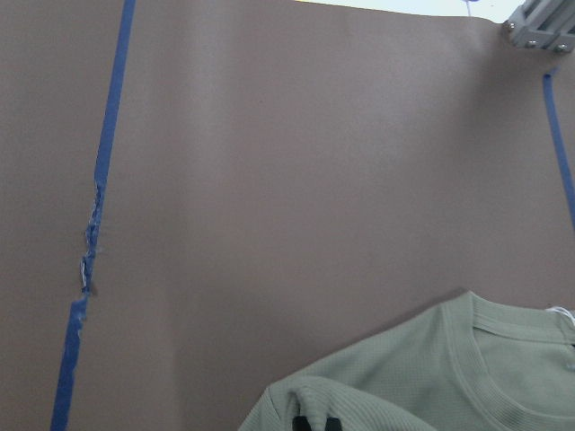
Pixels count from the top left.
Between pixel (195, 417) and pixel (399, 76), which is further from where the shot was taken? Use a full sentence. As for pixel (399, 76) and pixel (195, 417), the farther away is pixel (399, 76).
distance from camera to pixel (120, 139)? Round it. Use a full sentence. The estimated depth of pixel (120, 139) from the camera is 33 centimetres.
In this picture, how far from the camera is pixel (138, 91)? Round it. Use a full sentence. The range from the camera to pixel (138, 91) is 35 centimetres.
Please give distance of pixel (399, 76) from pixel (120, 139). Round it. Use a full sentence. Going straight from pixel (399, 76) to pixel (120, 139) covers 25 centimetres.
